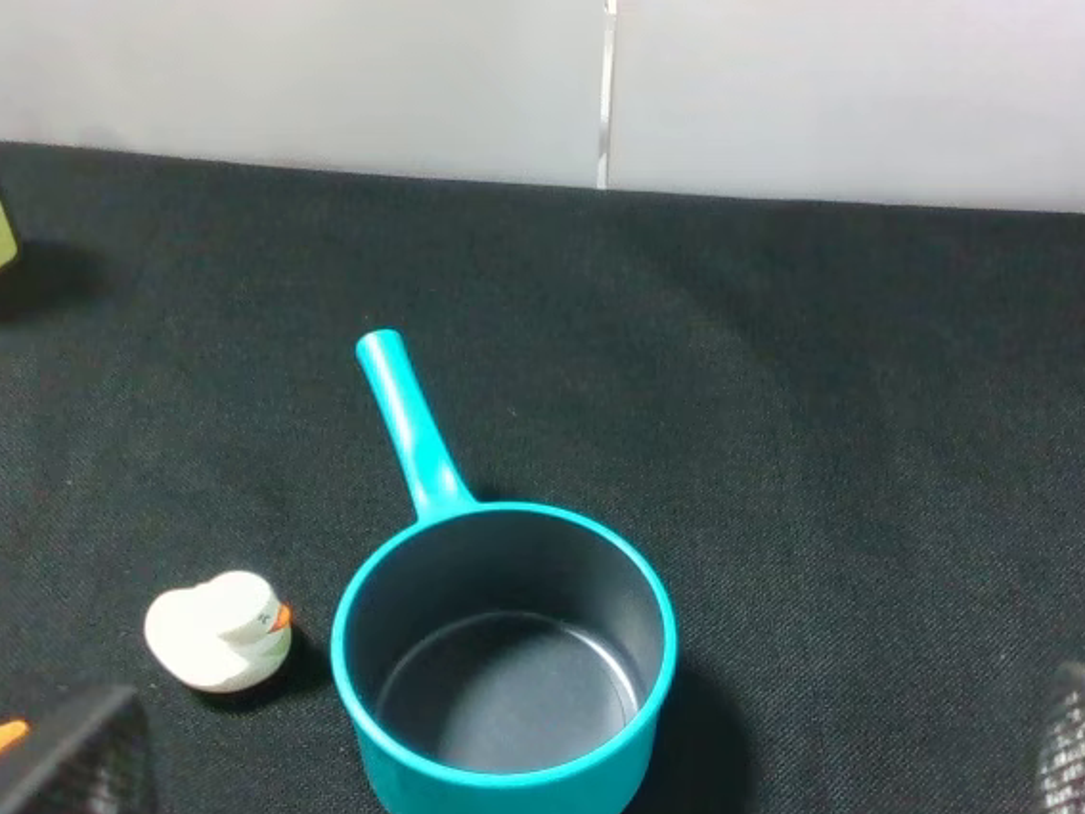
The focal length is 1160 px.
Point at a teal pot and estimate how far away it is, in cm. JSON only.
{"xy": [506, 793], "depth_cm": 34.0}
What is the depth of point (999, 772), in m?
0.110
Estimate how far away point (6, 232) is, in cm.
58.7
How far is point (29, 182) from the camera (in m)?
0.645
